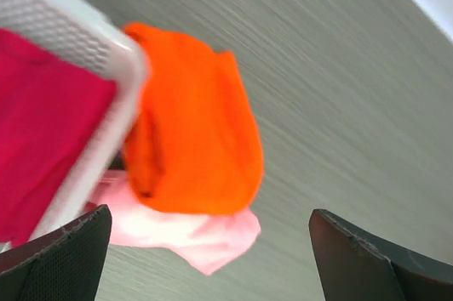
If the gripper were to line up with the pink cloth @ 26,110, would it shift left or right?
Left, no doubt.
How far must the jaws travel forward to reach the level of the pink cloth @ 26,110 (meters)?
Roughly 0.164 meters ahead of the tips.
